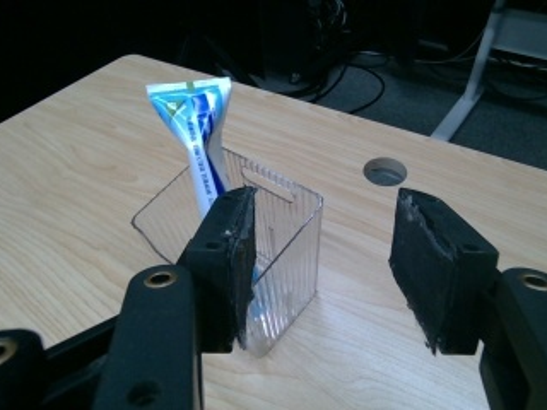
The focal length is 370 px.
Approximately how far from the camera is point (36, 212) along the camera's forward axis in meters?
0.44

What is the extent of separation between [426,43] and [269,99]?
1781 millimetres

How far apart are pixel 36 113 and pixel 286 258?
548 mm

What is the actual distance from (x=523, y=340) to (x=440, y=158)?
1.348 ft

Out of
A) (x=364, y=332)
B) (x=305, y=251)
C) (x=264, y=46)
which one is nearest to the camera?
(x=305, y=251)

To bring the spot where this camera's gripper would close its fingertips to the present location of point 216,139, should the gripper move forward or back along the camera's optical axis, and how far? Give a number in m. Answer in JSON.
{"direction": "forward", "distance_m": 0.159}

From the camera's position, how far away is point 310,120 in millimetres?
505

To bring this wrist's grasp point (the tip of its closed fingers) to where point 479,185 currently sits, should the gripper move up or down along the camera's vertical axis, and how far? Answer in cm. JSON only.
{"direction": "up", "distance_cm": 2.8}

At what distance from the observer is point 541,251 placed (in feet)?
1.08

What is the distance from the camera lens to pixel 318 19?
1.70 meters

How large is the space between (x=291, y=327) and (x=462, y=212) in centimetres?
21.0

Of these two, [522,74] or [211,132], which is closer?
[211,132]

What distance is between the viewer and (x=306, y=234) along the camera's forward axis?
244 millimetres

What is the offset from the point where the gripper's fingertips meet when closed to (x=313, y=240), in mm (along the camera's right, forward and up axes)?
(13, 147, -18)

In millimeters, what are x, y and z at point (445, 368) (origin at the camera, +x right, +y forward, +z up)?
(130, 272, -124)

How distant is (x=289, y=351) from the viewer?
0.30m

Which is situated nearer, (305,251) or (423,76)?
(305,251)

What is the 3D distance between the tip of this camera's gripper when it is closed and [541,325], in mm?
64

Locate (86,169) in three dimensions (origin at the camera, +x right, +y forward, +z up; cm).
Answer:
(-23.6, 48.4, 4.4)

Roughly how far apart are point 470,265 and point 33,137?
622mm

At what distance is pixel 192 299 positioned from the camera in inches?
2.57

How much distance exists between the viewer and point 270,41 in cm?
164.7

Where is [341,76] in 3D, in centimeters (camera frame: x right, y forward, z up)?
(33.8, 182.9, 64.2)

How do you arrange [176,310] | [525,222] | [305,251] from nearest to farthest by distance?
[176,310] → [305,251] → [525,222]

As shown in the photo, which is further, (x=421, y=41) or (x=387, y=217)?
(x=421, y=41)

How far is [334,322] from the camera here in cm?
30.8

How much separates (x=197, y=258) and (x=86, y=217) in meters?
0.40
